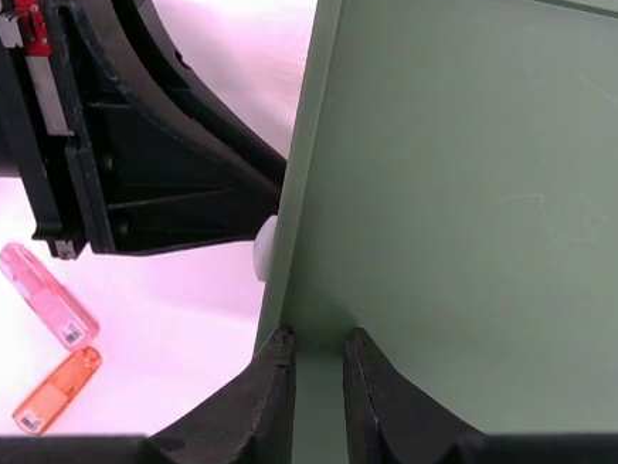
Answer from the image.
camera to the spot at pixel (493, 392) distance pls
approx. 15.0 centimetres
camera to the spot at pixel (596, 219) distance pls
approx. 13.7 centimetres
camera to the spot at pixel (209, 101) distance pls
approx. 23.7 centimetres
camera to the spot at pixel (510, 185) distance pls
approx. 13.6 centimetres
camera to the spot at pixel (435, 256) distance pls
approx. 14.1 centimetres
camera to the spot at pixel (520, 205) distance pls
approx. 13.7 centimetres
